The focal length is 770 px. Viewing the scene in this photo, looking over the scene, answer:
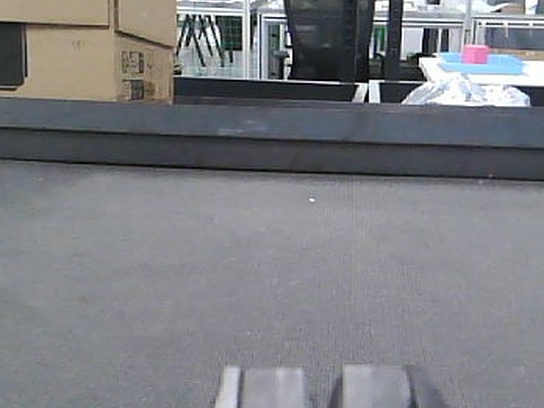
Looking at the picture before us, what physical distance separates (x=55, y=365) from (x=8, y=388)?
0.034 metres

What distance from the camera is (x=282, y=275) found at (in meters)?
0.626

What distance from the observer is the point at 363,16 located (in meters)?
2.091

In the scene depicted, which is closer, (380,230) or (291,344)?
(291,344)

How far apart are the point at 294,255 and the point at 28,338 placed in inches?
9.22

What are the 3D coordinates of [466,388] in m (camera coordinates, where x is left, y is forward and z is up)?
(-0.117, 0.457, -0.111)

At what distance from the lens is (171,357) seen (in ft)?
1.632

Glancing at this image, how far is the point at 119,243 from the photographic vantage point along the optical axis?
0.699 meters

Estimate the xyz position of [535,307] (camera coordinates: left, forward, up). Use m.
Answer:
(-0.195, 0.562, -0.077)

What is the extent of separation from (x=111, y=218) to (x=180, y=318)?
24.2 cm

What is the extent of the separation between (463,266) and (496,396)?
8.07 inches

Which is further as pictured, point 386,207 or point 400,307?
point 386,207

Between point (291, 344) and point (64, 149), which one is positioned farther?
point (64, 149)

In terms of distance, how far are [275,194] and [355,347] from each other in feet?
1.161

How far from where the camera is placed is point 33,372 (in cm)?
48.0

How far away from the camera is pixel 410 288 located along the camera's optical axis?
60.0 cm

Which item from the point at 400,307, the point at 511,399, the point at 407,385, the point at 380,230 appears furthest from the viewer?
the point at 380,230

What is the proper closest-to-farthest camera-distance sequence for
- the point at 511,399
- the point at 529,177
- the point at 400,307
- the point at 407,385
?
the point at 407,385 → the point at 511,399 → the point at 400,307 → the point at 529,177

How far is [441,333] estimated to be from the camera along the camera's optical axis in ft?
1.721

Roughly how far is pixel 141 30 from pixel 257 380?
95.8 cm

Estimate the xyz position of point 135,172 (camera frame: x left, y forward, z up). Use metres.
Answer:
(0.160, 0.920, 0.036)

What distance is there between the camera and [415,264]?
2.118ft

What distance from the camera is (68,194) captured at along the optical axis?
2.750ft
